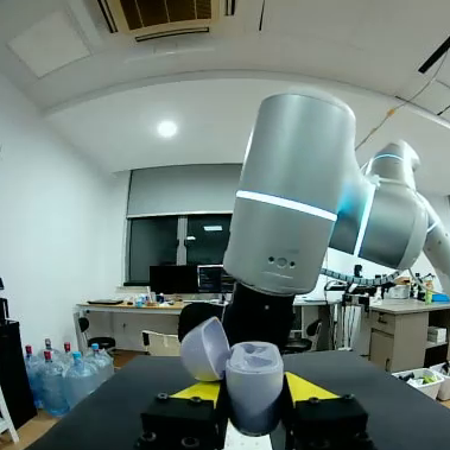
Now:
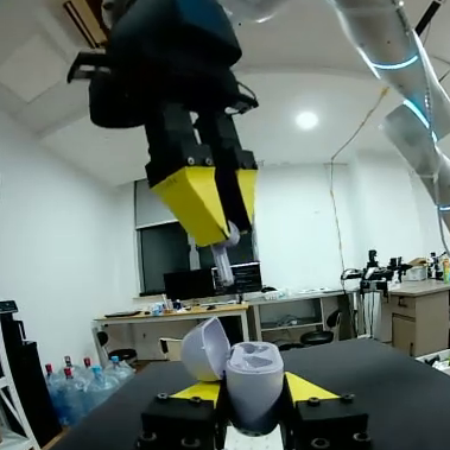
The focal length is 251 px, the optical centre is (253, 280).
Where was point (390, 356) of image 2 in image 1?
[371, 368]
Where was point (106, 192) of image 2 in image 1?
[102, 178]
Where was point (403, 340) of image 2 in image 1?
[379, 355]
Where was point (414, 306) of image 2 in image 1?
[394, 324]
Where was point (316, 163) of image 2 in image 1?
hidden
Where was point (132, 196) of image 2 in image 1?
[127, 184]
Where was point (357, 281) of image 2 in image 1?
[340, 294]
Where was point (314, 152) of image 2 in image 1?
hidden
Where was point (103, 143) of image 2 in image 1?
[108, 128]
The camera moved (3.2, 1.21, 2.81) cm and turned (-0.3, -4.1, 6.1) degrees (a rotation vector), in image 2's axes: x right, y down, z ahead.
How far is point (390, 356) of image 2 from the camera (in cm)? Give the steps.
Same point in image 1: (371, 368)
Lens distortion: too large to triangulate
Depth ≈ 50.3 cm
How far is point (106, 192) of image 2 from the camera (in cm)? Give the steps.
Same point in image 1: (102, 178)
Lens distortion: too large to triangulate
Depth ≈ 275.4 cm
